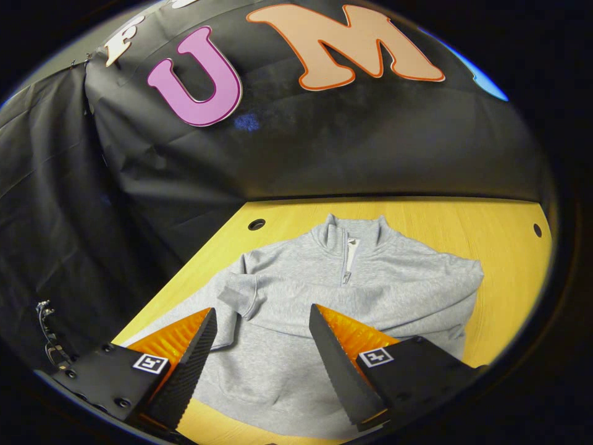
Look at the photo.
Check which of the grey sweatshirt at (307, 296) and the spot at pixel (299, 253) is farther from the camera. spot at pixel (299, 253)
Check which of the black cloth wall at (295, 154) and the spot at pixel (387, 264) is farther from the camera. black cloth wall at (295, 154)
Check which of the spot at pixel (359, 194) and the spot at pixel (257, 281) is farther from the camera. spot at pixel (359, 194)
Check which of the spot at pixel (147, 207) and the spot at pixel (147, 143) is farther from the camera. spot at pixel (147, 207)
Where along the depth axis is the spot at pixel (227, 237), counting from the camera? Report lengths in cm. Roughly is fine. 56
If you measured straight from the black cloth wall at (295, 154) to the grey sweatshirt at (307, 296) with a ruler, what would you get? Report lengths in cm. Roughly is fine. 38
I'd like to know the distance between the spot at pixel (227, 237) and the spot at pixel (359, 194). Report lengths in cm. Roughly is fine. 41
